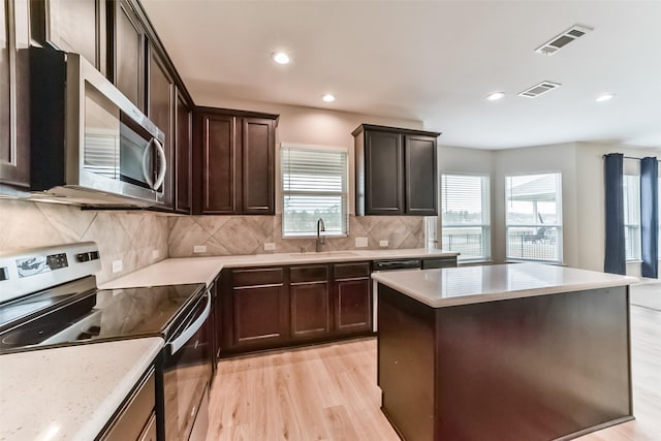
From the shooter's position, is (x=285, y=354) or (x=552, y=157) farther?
(x=552, y=157)

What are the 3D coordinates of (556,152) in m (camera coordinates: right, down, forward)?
(4.36, -1.32, 5.24)

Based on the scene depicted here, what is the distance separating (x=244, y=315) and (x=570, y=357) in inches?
98.7

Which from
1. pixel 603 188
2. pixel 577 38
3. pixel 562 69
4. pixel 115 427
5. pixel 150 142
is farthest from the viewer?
pixel 603 188

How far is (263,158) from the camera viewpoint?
3033 mm

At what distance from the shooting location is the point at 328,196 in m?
3.60

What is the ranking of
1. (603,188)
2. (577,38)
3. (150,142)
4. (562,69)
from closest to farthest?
(150,142) < (577,38) < (562,69) < (603,188)

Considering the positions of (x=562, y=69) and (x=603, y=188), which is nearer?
(x=562, y=69)

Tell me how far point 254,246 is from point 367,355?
176 centimetres

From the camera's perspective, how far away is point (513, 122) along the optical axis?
4152 mm

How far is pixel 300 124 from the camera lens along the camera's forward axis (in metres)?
3.49

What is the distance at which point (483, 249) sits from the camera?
5.69 meters

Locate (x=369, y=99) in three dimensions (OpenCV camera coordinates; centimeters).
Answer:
(47, -148, 332)

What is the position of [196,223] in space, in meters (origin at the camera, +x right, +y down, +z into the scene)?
(-1.54, 0.04, 3.12)

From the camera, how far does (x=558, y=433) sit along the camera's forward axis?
1631 mm

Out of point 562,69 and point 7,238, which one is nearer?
point 7,238

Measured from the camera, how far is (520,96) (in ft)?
10.8

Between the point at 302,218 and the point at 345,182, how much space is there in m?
0.77

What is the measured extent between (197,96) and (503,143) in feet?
17.4

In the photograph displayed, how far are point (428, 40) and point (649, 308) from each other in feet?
16.9

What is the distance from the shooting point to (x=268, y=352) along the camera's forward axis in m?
2.75

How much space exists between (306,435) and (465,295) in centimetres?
134

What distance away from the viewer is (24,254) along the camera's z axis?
1.14 metres
